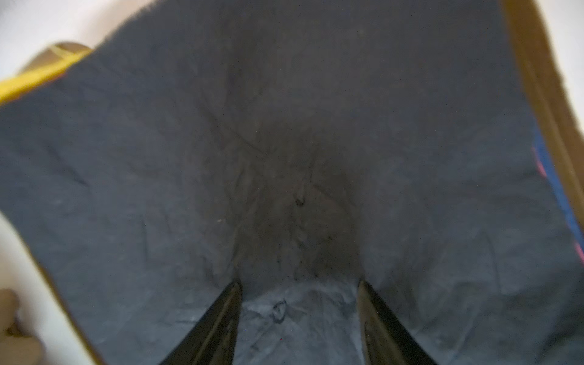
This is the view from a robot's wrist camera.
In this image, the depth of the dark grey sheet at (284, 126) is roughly three inches.
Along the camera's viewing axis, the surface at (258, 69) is three inches out.
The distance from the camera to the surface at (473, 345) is three inches.
